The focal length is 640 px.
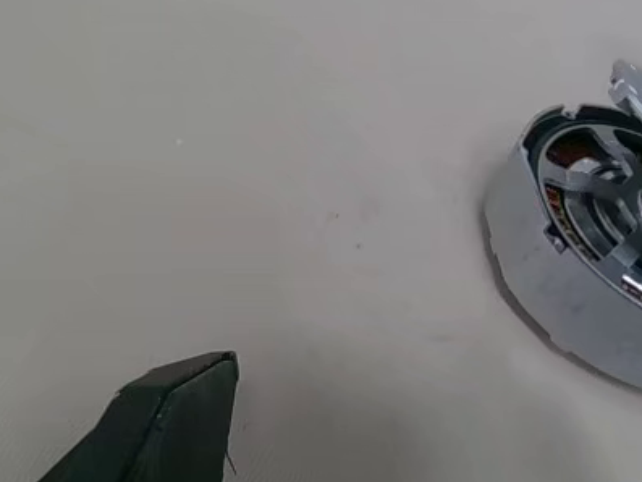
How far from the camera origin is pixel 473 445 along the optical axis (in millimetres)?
131

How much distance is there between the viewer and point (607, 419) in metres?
0.148

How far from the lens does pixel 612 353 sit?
0.496 feet

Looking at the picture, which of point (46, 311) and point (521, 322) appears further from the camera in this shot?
point (521, 322)

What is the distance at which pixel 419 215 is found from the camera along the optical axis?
0.171 m

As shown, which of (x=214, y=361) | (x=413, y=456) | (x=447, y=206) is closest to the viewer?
(x=214, y=361)

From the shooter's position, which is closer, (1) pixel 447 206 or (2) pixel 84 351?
(2) pixel 84 351

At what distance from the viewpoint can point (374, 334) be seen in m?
0.142

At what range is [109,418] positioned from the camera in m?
0.074

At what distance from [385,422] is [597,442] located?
55mm

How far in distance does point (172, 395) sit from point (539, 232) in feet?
0.343

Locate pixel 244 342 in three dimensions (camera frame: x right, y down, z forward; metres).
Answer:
(-0.015, 0.021, 0.130)

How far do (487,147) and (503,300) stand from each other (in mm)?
57

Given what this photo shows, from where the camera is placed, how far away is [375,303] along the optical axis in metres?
0.148

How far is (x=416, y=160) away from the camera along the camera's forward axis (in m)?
0.183

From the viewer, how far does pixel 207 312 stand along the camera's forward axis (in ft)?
0.431

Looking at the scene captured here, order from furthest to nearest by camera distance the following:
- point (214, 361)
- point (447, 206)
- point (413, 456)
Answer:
point (447, 206)
point (413, 456)
point (214, 361)

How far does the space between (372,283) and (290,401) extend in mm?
39

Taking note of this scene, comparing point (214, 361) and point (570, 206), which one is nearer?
point (214, 361)

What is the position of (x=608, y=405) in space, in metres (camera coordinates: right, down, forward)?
(0.072, 0.041, 0.151)

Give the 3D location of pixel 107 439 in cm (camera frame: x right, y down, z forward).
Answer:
(-2.3, 2.2, 7.0)

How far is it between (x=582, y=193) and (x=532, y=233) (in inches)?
0.86
